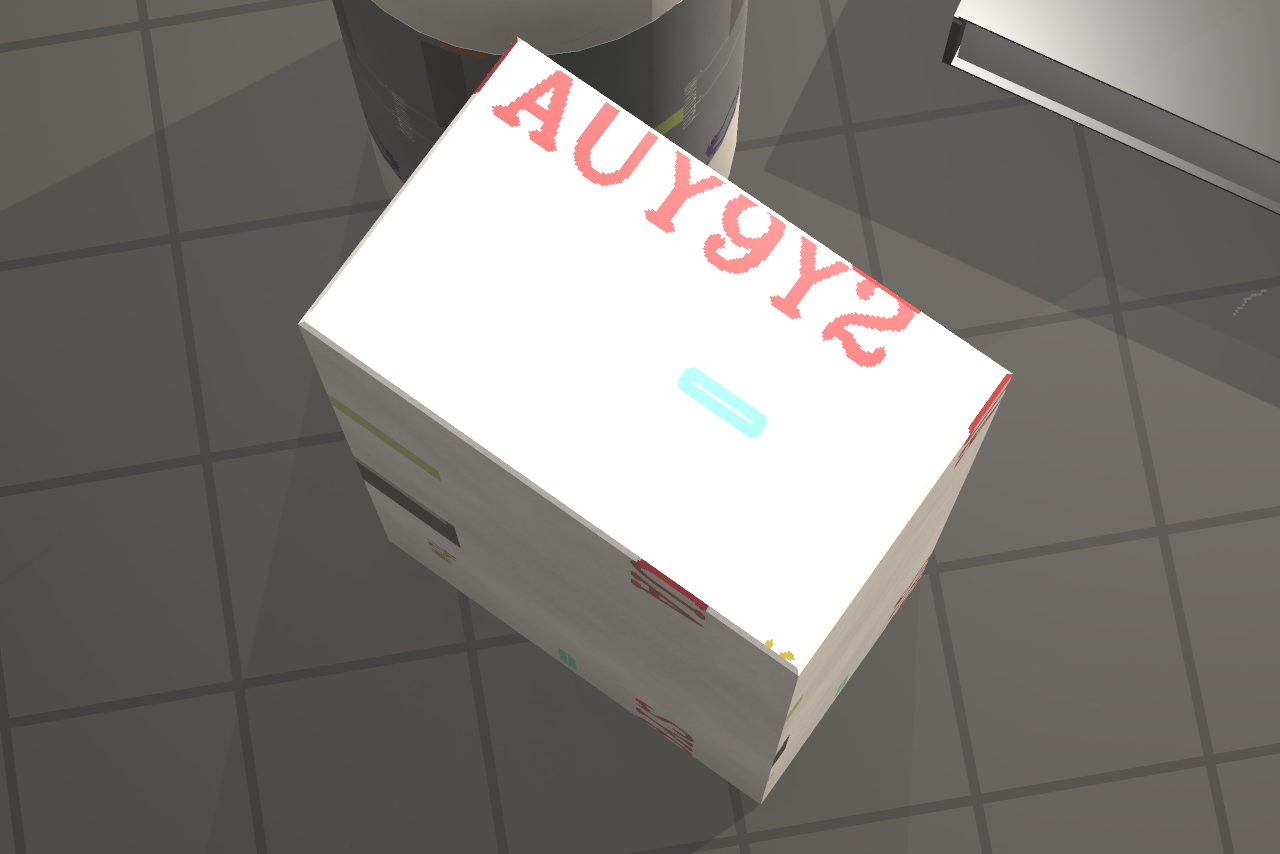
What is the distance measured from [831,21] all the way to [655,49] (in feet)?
0.495

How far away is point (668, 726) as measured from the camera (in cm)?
63.2

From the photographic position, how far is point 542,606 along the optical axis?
0.595 metres

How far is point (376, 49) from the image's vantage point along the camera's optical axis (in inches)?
21.82

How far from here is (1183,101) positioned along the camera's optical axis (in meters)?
0.649

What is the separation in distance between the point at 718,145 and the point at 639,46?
0.332 ft

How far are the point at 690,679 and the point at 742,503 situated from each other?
7.9 cm

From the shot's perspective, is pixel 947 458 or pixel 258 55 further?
pixel 258 55

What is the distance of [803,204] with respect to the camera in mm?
675

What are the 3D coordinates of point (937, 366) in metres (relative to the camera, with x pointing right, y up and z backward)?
(0.045, 0.009, -0.487)

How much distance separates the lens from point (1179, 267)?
0.672 metres

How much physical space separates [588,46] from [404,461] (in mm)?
77

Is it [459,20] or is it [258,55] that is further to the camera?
[258,55]

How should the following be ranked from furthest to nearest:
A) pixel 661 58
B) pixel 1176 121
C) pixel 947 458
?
pixel 1176 121
pixel 661 58
pixel 947 458

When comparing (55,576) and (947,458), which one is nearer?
(947,458)

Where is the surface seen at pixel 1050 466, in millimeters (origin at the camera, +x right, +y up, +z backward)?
(84, -8, -663)

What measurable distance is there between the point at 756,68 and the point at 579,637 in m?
0.145

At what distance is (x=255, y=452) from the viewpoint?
66.4 centimetres

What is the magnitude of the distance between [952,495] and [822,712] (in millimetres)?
93

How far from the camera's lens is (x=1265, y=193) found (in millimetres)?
672

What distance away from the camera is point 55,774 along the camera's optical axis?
65.0 cm

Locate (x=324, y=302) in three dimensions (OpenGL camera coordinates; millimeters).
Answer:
(-47, 19, -490)

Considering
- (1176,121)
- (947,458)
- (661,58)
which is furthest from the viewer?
(1176,121)
